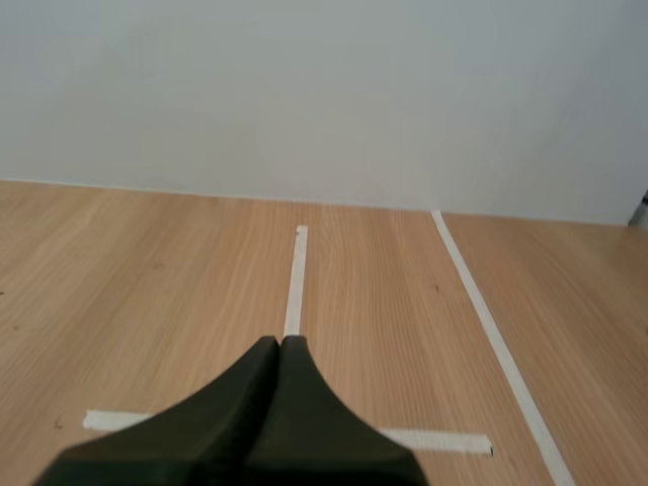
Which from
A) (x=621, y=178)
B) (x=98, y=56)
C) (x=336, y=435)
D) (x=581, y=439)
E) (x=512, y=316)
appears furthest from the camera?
(x=621, y=178)

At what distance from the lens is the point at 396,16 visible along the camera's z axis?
14.57 inches

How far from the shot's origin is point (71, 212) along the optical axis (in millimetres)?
424

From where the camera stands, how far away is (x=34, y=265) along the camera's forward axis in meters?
0.346

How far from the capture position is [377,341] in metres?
0.308

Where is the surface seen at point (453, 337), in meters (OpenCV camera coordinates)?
(0.102, 0.074, 0.318)

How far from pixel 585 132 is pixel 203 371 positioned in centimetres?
45.9

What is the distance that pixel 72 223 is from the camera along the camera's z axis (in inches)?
16.03

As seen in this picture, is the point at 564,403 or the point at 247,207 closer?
the point at 564,403

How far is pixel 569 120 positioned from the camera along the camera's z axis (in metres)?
0.426

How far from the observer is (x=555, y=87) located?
407 millimetres

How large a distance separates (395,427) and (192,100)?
0.371 meters

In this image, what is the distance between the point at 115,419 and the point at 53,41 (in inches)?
14.61

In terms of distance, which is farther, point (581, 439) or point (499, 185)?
point (499, 185)

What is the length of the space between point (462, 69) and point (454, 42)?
0.093 ft

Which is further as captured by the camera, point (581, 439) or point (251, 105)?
point (251, 105)

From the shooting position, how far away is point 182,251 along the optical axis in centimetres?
38.4

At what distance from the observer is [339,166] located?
0.462m

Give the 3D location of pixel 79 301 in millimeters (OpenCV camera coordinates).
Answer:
(-200, 45, 315)

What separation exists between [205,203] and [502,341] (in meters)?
0.348

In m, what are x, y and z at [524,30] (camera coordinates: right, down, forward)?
(0.191, -0.207, 0.376)

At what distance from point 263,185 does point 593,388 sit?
1.237 feet

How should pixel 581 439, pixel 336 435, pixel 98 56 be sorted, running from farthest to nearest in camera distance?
pixel 98 56, pixel 581 439, pixel 336 435
